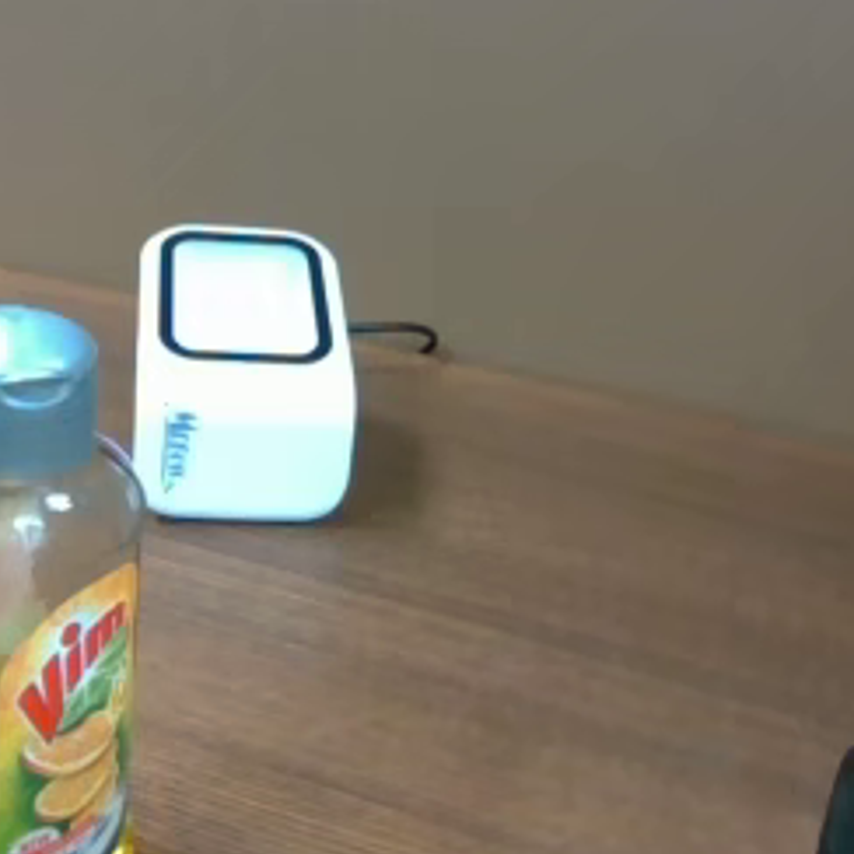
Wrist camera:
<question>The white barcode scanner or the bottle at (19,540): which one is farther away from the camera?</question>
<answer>white barcode scanner</answer>
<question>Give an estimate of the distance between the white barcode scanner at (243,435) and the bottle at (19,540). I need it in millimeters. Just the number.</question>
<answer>230</answer>
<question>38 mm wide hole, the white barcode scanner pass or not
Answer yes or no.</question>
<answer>no</answer>
